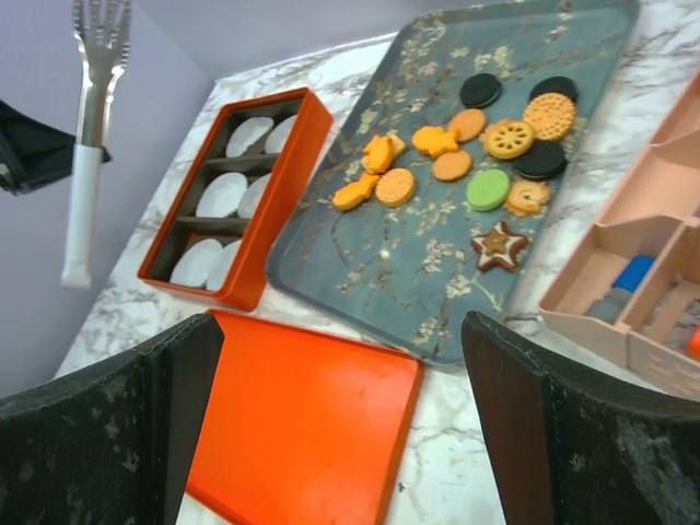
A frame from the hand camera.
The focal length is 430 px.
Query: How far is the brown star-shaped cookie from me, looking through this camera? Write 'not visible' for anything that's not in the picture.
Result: The camera is 38.7 cm from the brown star-shaped cookie.
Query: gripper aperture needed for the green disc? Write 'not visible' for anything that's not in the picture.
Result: 4.3 cm wide.
